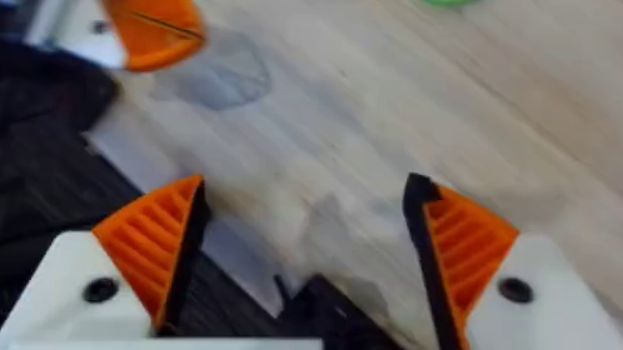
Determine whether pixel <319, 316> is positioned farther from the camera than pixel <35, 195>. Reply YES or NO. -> NO
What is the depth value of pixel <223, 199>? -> 48.9 cm
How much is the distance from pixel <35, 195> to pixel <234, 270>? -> 125.4 cm
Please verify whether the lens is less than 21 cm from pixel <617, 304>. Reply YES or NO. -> NO
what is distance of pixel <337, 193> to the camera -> 47.0 cm
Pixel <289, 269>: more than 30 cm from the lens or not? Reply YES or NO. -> YES
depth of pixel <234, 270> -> 49.0 cm
